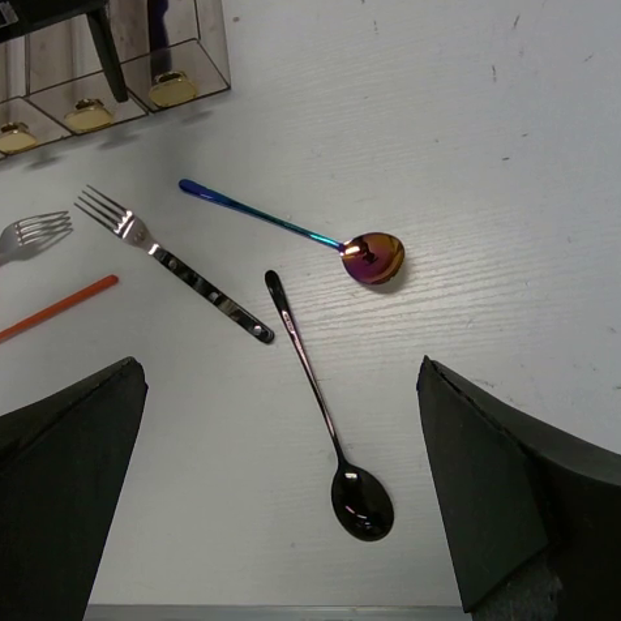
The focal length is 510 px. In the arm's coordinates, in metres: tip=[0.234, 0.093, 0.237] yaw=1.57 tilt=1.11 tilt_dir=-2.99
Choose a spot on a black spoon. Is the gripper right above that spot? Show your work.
Black spoon: at (363, 509)
Going straight down, the gripper lands at: (385, 399)
Offset right in the picture ≈ -0.017 m
Offset up in the picture ≈ -0.074 m
Picture right, in the arm's axes = (cos(yaw), sin(yaw)) = (cos(1.57), sin(1.57)) = (0.001, 1.000)
Picture up, in the arm's axes = (-sin(yaw), cos(yaw)) = (-1.000, 0.001)
Move = offset right · picture right + offset up · picture up = -0.017 · (0.001, 1.000) + (-0.074) · (-1.000, 0.001) = (0.074, -0.017) m
Target = tip + move = (0.234, 0.093) + (0.074, -0.017) = (0.308, 0.076) m
Distance to move = √(0.074² + (-0.017)²) = 0.076 m
Lined up (within 0.02 m)? 0.076 ≥ 0.02, so no
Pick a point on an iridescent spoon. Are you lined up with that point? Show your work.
Iridescent spoon: at (372, 256)
Going straight down, the gripper lands at: (385, 399)
Offset right in the picture ≈ -0.004 m
Offset up in the picture ≈ 0.097 m
Picture right, in the arm's axes = (cos(yaw), sin(yaw)) = (cos(1.57), sin(1.57)) = (0.001, 1.000)
Picture up, in the arm's axes = (-sin(yaw), cos(yaw)) = (-1.000, 0.001)
Move = offset right · picture right + offset up · picture up = -0.004 · (0.001, 1.000) + 0.097 · (-1.000, 0.001) = (-0.097, -0.004) m
Target = tip + move = (0.234, 0.093) + (-0.097, -0.004) = (0.137, 0.089) m
Distance to move = √((-0.097)² + (-0.004)²) = 0.097 m
Lined up (within 0.02 m)? 0.097 ≥ 0.02, so no
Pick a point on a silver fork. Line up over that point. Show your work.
Silver fork: at (108, 213)
Going straight down, the gripper lands at: (385, 399)
Offset right in the picture ≈ -0.241 m
Offset up in the picture ≈ 0.163 m
Picture right, in the arm's axes = (cos(yaw), sin(yaw)) = (cos(1.57), sin(1.57)) = (0.001, 1.000)
Picture up, in the arm's axes = (-sin(yaw), cos(yaw)) = (-1.000, 0.001)
Move = offset right · picture right + offset up · picture up = -0.241 · (0.001, 1.000) + 0.163 · (-1.000, 0.001) = (-0.163, -0.241) m
Target = tip + move = (0.234, 0.093) + (-0.163, -0.241) = (0.071, -0.148) m
Distance to move = √((-0.163)² + (-0.241)²) = 0.291 m
Lined up already (within 0.02 m)? 0.291 ≥ 0.02, so no
